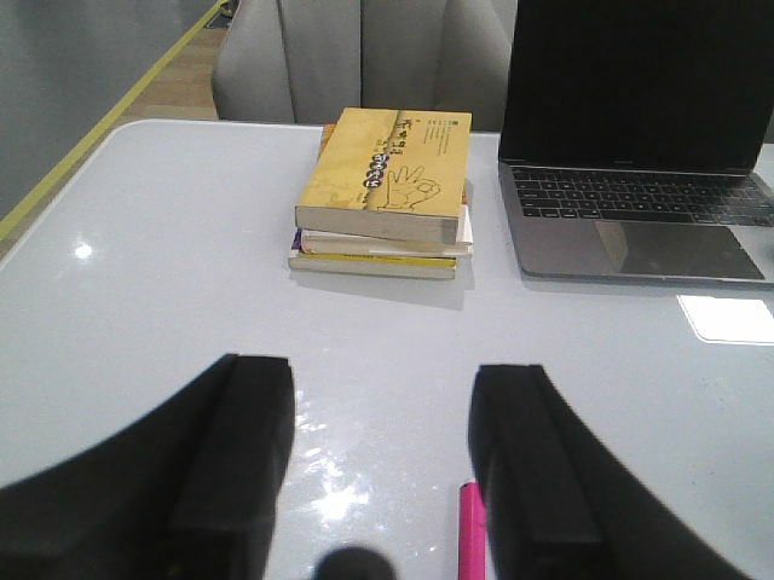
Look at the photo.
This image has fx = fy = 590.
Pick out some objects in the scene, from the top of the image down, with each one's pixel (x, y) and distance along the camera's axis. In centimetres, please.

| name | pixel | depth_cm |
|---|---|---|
| gray chair | [278, 61] | 96.6 |
| laptop | [633, 132] | 68.7 |
| yellow book | [387, 174] | 56.3 |
| pink marker | [472, 538] | 34.4 |

